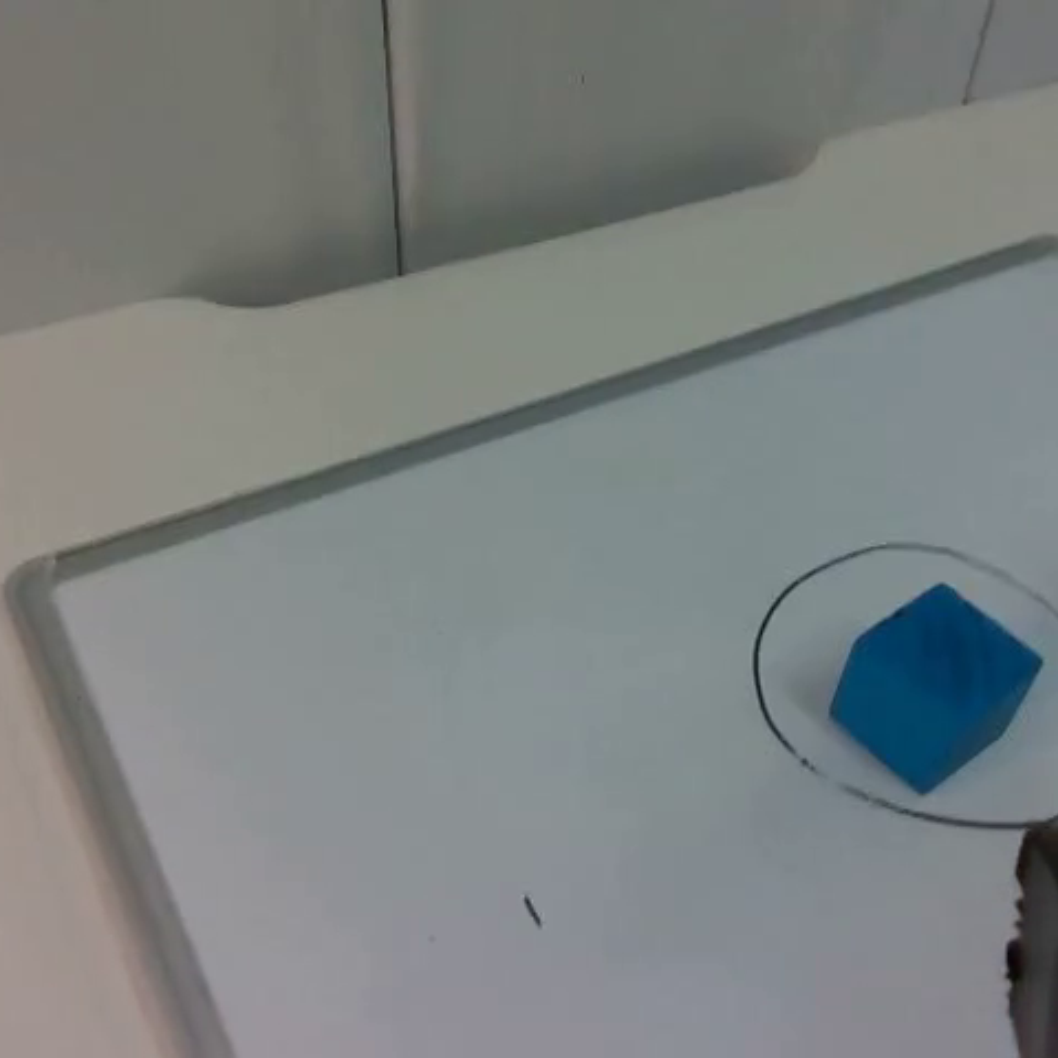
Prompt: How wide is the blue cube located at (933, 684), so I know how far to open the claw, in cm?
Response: I'd put it at 6.3 centimetres.

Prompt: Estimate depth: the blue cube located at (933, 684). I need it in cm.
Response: 47.7 centimetres from the camera.

